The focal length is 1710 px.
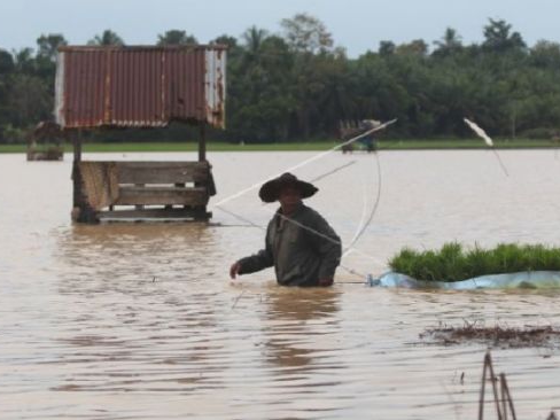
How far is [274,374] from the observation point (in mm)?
9244

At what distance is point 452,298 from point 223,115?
1233 cm

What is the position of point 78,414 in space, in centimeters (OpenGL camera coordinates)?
(-95, -96, -804)

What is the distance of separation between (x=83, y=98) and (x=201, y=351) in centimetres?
1545

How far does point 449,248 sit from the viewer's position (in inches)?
569

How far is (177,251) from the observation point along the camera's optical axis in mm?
20192

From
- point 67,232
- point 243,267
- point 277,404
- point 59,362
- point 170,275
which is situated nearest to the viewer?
point 277,404

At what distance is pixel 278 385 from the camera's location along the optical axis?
29.1 feet

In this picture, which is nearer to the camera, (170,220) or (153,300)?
(153,300)

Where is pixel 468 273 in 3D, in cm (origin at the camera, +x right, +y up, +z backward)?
(155, -52, -1399)

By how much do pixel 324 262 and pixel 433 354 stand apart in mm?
3803

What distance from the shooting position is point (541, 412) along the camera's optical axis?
774cm

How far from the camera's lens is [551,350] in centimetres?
976

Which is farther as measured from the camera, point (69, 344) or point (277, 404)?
point (69, 344)

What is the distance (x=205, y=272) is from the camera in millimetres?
17075

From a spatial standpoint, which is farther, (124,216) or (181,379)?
(124,216)

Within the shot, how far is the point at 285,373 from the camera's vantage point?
30.4ft

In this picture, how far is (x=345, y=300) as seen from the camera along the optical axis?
13.3 m

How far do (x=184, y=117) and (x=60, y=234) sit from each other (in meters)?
2.51

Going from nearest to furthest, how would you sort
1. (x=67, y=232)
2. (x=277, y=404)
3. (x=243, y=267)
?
(x=277, y=404) < (x=243, y=267) < (x=67, y=232)

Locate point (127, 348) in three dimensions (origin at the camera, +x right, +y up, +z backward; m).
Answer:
(-0.94, -0.86, -10.59)

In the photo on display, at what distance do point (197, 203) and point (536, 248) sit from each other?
11501mm

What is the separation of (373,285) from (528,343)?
4287 mm
